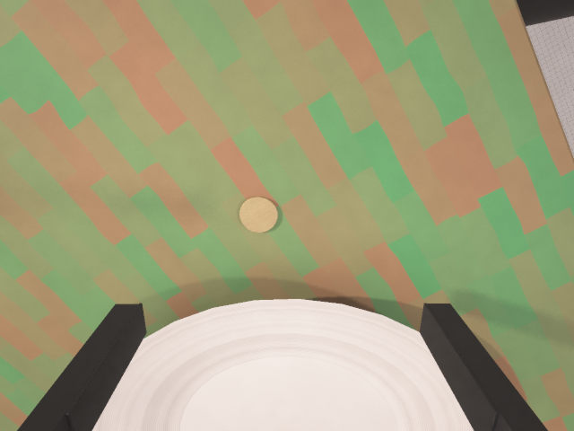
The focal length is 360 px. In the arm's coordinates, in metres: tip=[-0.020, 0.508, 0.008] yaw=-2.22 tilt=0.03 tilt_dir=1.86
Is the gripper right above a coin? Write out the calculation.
Coin: at (258, 214)
Spot straight below the gripper: (286, 215)
Offset right in the picture ~ -0.015 m
Offset up in the picture ~ 0.002 m
Picture right, in the arm's axes = (cos(yaw), sin(yaw)) = (cos(-2.22), sin(-2.22)) = (-0.605, -0.797)
Picture up, in the arm's axes = (-sin(yaw), cos(yaw)) = (0.797, -0.605)
Move = offset right * picture right + offset up * picture up = -0.015 * (-0.605, -0.797) + 0.002 * (0.797, -0.605) = (0.011, 0.011) m
New position = tip + move = (-0.020, 0.508) + (0.011, 0.011) = (-0.009, 0.519) m
Distance to move = sqrt(0.011**2 + 0.011**2) = 0.016 m
Lined up (within 0.02 m)? 0.016 < 0.02, so yes
